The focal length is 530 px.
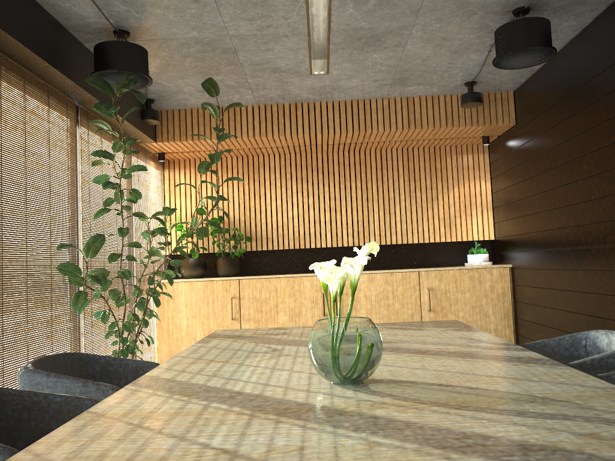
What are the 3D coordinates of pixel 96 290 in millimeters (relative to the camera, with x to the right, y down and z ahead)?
(-1951, 558, 4922)

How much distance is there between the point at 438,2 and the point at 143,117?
3.68 meters

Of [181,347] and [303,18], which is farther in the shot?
[181,347]

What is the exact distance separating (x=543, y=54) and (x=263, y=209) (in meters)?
4.54

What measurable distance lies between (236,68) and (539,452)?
5.07m

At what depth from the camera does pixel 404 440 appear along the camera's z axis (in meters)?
1.37

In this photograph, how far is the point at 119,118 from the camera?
18.9 ft

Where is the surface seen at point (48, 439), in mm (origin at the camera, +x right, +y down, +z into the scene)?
(-733, 593, 1510)

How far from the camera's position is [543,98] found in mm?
5950

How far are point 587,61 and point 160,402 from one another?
193 inches

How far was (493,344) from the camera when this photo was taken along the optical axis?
9.15ft

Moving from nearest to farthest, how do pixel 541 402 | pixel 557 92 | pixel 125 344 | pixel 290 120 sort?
pixel 541 402 → pixel 125 344 → pixel 557 92 → pixel 290 120

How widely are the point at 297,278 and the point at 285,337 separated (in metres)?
3.84

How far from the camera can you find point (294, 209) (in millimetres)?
7948

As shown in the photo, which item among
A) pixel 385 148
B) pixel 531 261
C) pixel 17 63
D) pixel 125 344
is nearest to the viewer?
pixel 17 63

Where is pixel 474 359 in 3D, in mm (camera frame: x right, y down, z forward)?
(757, 585, 2418)

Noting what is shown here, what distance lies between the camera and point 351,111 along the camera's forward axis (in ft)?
23.4

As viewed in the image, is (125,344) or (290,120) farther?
(290,120)

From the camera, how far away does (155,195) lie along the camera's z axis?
7.61m

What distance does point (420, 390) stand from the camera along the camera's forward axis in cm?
188

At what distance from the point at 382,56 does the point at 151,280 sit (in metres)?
3.27

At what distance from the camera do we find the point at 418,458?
1.24 metres

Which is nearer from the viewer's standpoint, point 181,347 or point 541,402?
point 541,402
